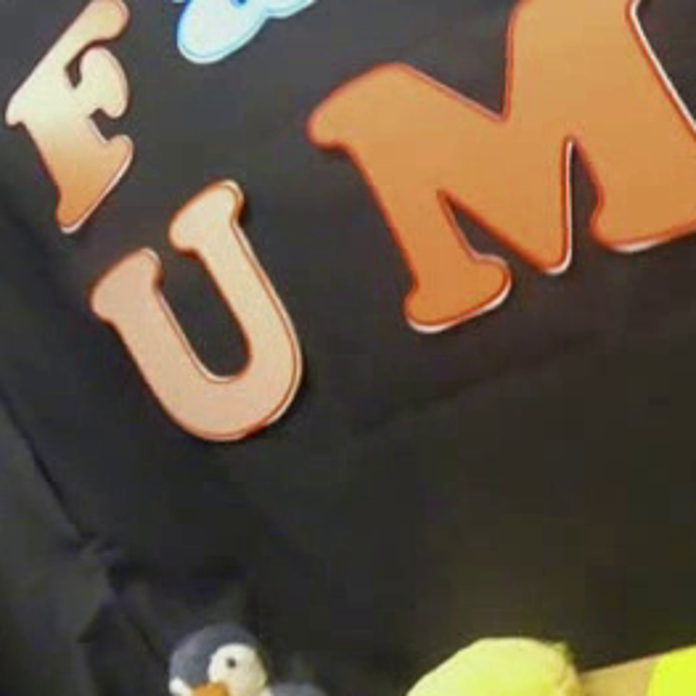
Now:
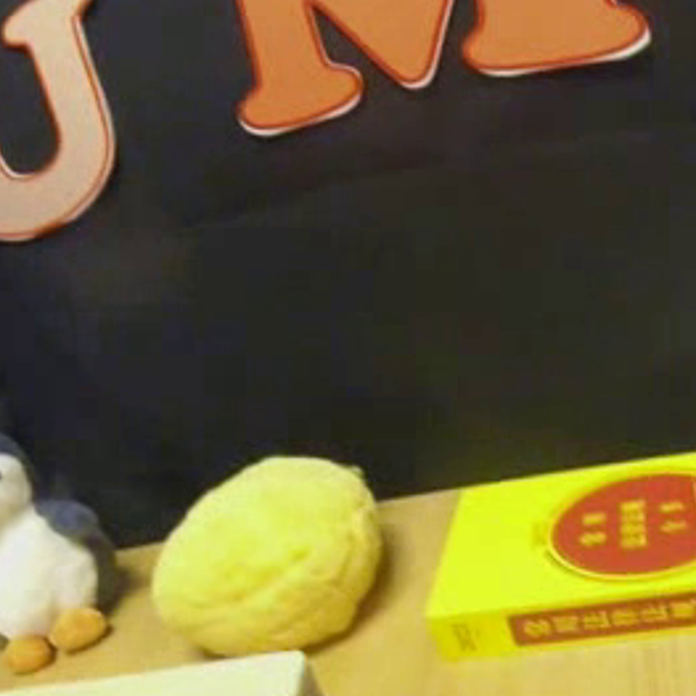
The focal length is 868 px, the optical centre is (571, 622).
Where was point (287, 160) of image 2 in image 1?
[457, 351]
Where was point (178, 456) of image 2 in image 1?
[399, 641]
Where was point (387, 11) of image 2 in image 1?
[513, 197]
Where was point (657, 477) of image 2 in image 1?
out of view
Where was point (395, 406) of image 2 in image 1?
[594, 583]
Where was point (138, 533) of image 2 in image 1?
out of view
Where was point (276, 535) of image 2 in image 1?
out of view
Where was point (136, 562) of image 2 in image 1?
out of view
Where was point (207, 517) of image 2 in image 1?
out of view
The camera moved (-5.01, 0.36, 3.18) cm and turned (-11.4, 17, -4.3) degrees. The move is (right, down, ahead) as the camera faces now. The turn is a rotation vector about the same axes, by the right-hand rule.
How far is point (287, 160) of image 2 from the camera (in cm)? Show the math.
Match in image 1: (457, 351)
Lens distortion: too large to triangulate
Depth ≈ 64.4 cm
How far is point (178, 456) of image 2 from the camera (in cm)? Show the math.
Match in image 1: (399, 641)
Lens distortion: too large to triangulate
Depth ≈ 87.3 cm
